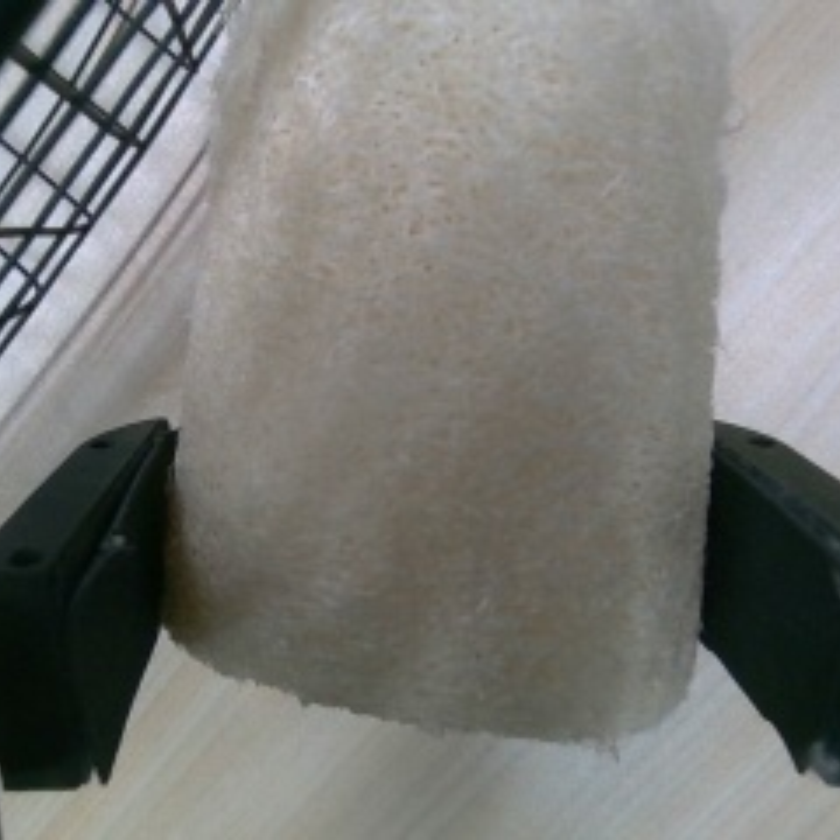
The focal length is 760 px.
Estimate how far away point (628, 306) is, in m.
0.070
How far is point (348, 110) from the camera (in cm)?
6.7
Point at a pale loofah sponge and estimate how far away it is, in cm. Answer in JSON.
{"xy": [456, 351], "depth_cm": 6.9}
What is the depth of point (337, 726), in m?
0.148
